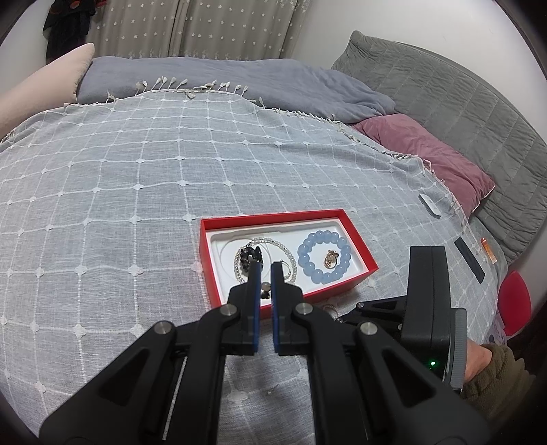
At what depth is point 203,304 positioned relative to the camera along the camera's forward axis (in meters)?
0.190

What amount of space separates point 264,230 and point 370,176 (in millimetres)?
410

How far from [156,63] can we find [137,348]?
100.8 centimetres

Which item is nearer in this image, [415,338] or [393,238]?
[415,338]

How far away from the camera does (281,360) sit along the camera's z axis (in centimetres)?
16.8

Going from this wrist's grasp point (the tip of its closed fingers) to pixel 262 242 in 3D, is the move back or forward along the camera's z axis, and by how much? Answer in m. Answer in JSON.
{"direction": "forward", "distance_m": 0.086}

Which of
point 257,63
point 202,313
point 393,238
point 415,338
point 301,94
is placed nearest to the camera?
point 415,338

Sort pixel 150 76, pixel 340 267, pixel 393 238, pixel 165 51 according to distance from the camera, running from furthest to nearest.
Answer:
pixel 165 51
pixel 150 76
pixel 393 238
pixel 340 267

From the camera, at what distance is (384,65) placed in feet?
3.122

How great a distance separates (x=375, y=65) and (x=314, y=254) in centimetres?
149.4

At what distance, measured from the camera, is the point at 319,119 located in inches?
28.57

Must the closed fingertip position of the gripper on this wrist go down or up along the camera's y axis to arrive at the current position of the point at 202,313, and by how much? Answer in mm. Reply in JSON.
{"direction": "down", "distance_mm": 59}

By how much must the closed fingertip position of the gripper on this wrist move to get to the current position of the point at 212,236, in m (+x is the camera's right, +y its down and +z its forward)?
(-0.049, -0.015, 0.067)

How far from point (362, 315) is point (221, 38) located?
2.398 meters

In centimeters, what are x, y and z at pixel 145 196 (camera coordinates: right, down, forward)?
(-16.6, -2.7, 26.0)

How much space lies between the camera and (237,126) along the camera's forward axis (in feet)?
1.623

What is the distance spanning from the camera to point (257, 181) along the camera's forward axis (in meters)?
0.347

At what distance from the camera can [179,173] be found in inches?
12.26

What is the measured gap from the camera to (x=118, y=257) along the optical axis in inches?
7.45

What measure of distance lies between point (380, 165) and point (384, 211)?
223mm

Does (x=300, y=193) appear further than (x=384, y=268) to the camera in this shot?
Yes

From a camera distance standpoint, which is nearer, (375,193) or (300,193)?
(300,193)

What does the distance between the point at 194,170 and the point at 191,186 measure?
0.127 feet

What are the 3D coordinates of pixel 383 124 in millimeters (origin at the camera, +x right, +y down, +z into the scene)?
(541, -415, 780)

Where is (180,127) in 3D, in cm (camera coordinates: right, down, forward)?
(-19.1, -20.0, 42.1)

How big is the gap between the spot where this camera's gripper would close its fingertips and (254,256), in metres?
0.061

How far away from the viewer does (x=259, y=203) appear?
0.312 metres
